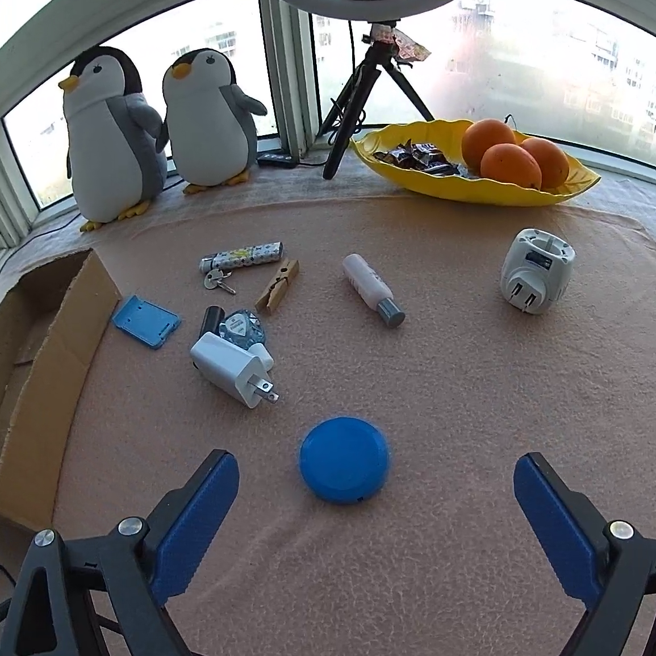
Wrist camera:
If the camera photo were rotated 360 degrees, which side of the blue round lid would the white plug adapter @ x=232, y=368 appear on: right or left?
Left.

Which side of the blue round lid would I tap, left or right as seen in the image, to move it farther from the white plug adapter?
Left.

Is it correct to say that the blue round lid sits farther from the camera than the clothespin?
No.

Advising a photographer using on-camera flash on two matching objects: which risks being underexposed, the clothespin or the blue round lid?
The clothespin.

